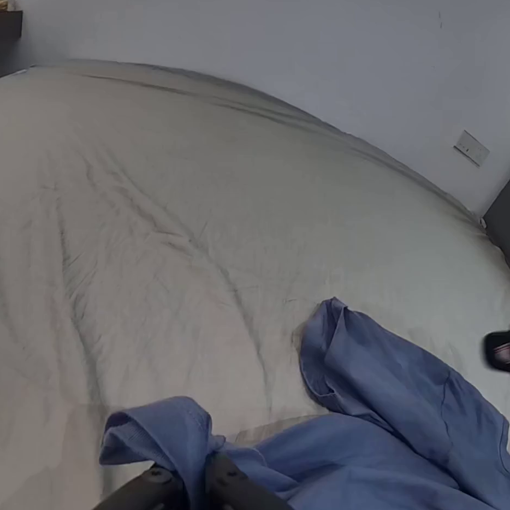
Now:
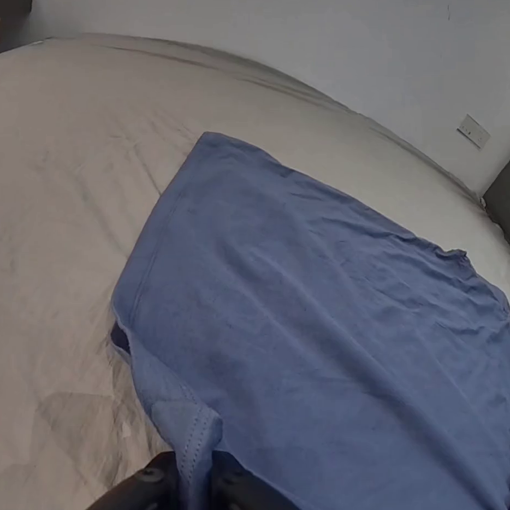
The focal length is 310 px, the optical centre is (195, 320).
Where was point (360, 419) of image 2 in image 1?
hidden
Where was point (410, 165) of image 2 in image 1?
[398, 188]
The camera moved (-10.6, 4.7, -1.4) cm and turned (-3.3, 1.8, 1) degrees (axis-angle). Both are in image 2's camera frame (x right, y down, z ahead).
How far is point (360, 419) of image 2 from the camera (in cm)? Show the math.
Same point in image 1: hidden, so can't triangulate
Estimated depth: about 21.1 cm
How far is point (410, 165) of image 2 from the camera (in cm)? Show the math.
Same point in image 1: (398, 188)
Lens distortion: too large to triangulate
Estimated depth: about 72.7 cm
